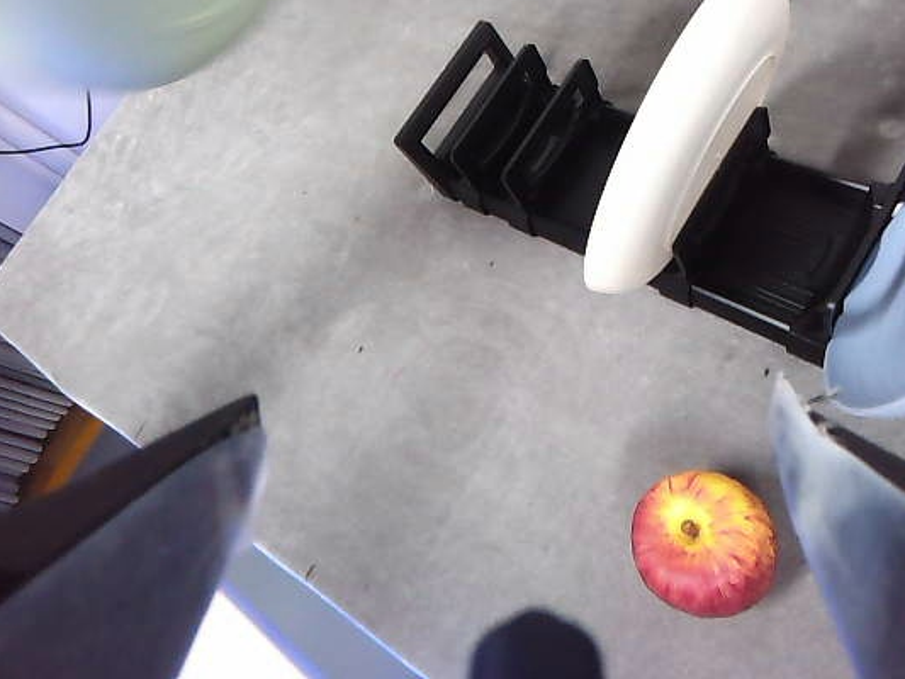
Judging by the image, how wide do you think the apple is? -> 7.1 cm
